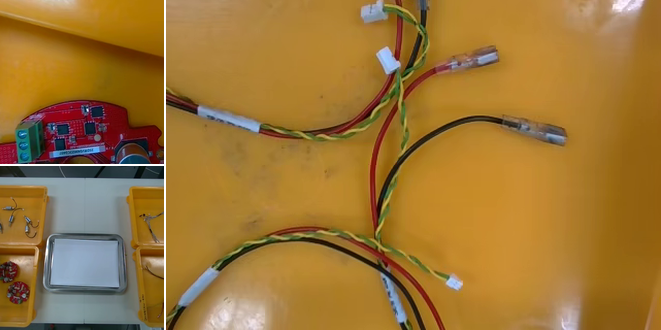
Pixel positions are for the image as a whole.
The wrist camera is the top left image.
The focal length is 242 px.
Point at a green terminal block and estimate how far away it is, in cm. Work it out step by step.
Location: (29, 140)
Edges: (27, 120), (32, 161)
Size in the image = √((32 - 27)² + (161 - 120)²) = 41 px
Actual size ≈ 1.9 cm
Depth = focal length · actual size / size in the image = 242 · 1.9 / 41 = 11.2 cm
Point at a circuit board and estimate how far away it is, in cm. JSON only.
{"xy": [98, 134], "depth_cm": 12.3}
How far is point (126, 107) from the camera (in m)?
0.124
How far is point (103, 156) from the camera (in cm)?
12.3
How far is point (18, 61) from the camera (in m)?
0.118
